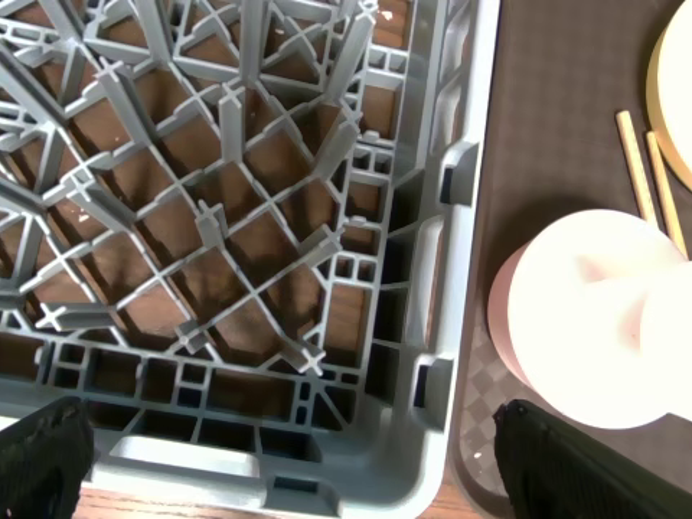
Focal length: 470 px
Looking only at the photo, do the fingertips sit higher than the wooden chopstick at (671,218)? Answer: no
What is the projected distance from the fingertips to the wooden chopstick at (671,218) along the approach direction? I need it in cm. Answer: 22 centimeters
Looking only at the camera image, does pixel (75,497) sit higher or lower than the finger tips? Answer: lower
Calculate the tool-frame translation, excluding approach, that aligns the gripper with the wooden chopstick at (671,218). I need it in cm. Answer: 26 centimeters right, 4 centimeters down
